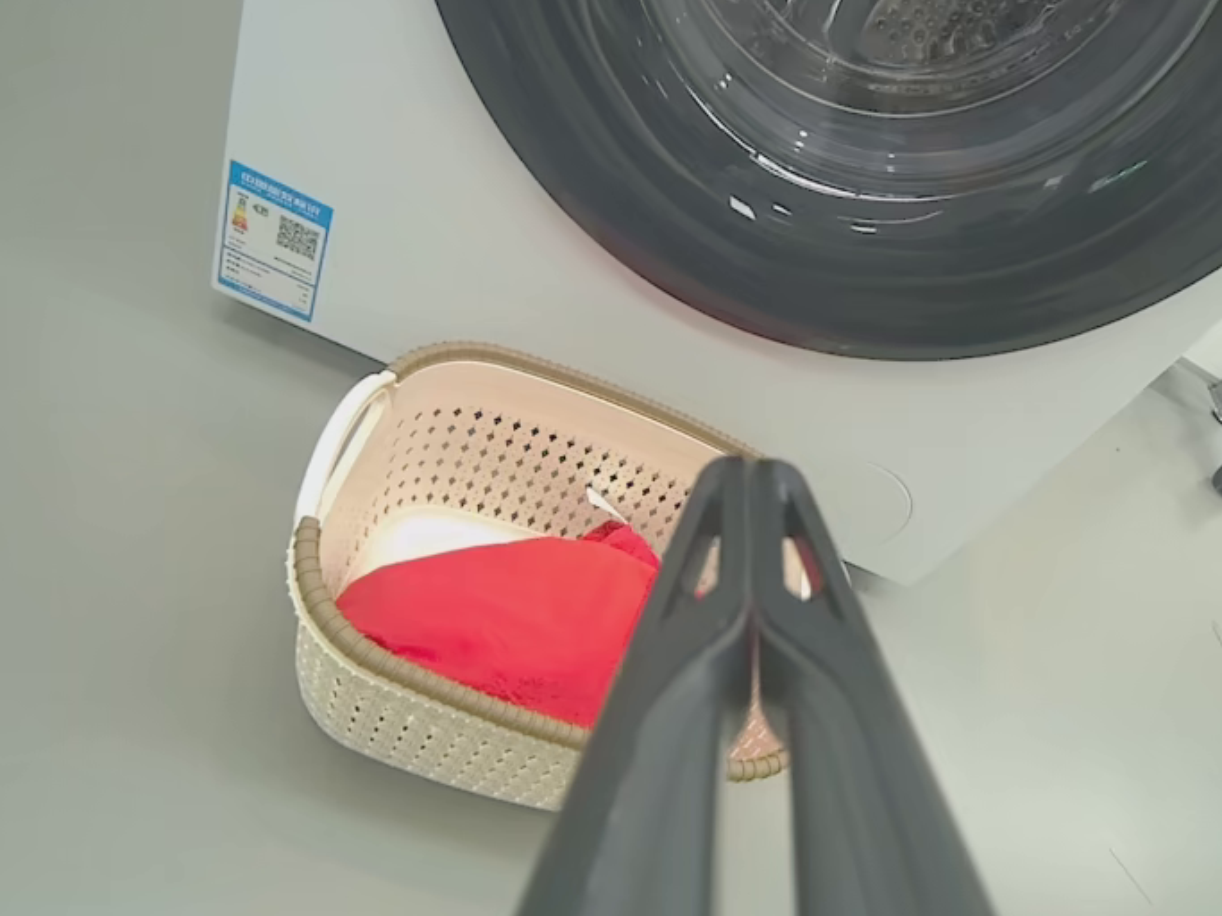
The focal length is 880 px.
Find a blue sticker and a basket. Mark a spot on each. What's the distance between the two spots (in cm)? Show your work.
Blue sticker: pixel (272, 219), depth ~ 53.1 cm
Basket: pixel (471, 442), depth ~ 52.9 cm
Offset in the image plane ~ 18.4 cm
Depth offset = 53.1 - 52.9 = 0.2 cm
Straight-line distance = sqrt(offset in the image plane**2 + depth offset**2) = sqrt(18.4**2 + 0.2**2) = 18.4 cm
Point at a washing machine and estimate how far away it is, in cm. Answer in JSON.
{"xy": [836, 45], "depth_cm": 46.5}
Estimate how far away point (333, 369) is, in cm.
60.5
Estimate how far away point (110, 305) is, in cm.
55.6
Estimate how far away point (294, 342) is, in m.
0.606
